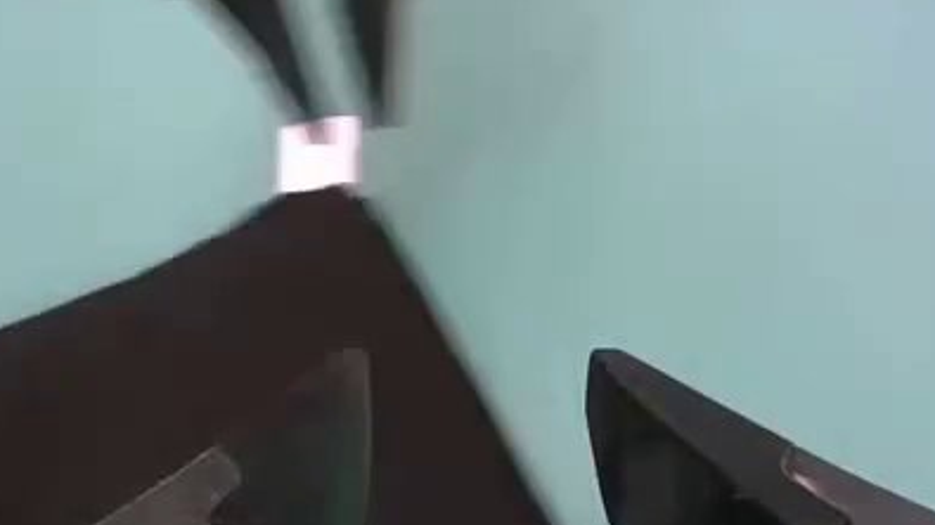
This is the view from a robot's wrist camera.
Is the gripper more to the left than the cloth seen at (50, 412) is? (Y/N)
N

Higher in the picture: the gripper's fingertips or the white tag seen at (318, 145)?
the white tag seen at (318, 145)

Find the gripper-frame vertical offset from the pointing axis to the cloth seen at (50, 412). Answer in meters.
down: 0.116 m

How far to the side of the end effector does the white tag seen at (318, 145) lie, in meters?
left: 0.055 m

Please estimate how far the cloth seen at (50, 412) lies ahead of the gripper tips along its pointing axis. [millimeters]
182 mm

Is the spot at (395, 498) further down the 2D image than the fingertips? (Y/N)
Y

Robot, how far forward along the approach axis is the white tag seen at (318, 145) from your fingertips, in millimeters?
278 mm

